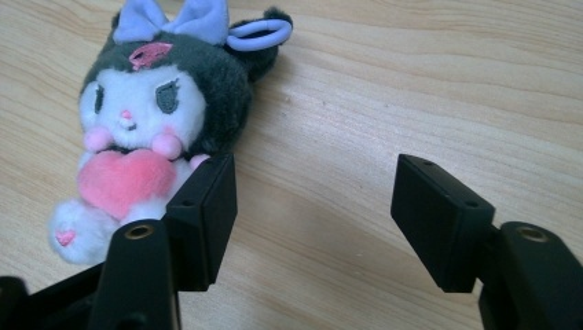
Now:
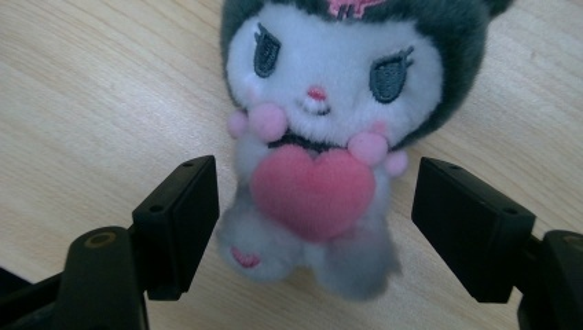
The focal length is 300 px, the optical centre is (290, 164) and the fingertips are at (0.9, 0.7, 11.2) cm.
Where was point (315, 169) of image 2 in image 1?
[119, 158]
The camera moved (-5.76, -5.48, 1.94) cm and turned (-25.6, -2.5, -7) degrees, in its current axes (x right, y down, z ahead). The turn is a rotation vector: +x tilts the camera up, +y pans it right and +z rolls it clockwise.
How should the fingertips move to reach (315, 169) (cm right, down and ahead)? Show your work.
Match in image 1: (119, 158)
Lens distortion: small
Without the rotation = (119, 158) rotated by (25.6, 2.5, 7) degrees = (125, -9)
Parallax in x = 125 - 315 = -190 px
Pixels from centre = 125 - 290 = -165 px
Depth = (focal length × move right - pixels from centre × move ahead) / parallax = (300 × (-5.76) - (-165) × 1.94) / (-190) = (-1728 - (-320.1)) / (-190) = -1407.9 / (-190) = 7.4 cm
Right of the camera = (x - centre x) × depth / focal length = (315 - 290) × 7.4 / 300 = 0.6 cm
Down from the camera = (y - centre y) × depth / focal length = (169 - 164) × 7.4 / 300 = 0.1 cm
Offset = (right, down, depth) - fingertips = (0.6, 0.1, 7.4) - (0.9, 0.7, 11.2) = (-0.3, -0.6, -3.8) cm
Would closing now pinch that exact spot? maybe
